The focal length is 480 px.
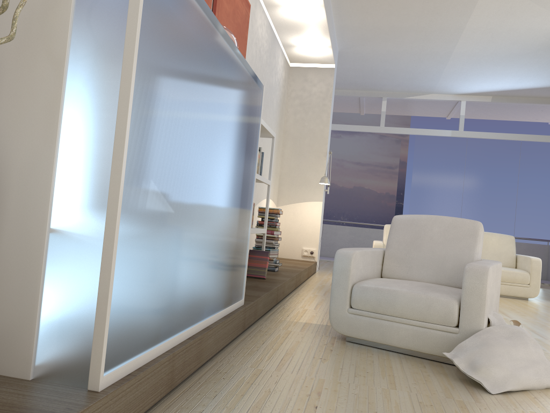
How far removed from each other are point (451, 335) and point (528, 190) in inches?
304

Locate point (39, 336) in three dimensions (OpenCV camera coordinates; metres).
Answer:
(-0.70, 0.39, 1.42)

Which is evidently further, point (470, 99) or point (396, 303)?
point (470, 99)

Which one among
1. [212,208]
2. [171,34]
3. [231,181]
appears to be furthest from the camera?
[231,181]

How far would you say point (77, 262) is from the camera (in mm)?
1411

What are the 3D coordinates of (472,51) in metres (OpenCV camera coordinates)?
(3.02, -2.36, 7.29)

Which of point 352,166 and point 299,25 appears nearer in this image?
point 299,25

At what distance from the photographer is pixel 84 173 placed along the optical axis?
1.42 m

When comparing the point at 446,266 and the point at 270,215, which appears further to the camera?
the point at 270,215

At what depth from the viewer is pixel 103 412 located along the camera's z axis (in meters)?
1.35

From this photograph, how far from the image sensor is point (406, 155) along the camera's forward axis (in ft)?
56.9

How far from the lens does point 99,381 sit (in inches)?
54.0

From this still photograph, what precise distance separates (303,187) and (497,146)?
448 cm

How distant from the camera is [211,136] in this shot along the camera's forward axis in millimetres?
2134

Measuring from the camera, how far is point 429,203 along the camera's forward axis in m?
9.55

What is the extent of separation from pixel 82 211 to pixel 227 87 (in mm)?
1119

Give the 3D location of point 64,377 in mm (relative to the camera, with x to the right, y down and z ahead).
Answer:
(-619, 501, 1399)

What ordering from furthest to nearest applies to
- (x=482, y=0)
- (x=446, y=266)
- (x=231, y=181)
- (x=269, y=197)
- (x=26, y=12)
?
1. (x=482, y=0)
2. (x=269, y=197)
3. (x=446, y=266)
4. (x=231, y=181)
5. (x=26, y=12)

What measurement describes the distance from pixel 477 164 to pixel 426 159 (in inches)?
38.4

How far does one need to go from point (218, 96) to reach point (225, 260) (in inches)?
33.7

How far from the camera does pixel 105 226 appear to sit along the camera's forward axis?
54.8 inches

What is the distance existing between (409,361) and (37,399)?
6.52ft

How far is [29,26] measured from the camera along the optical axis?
1474 mm
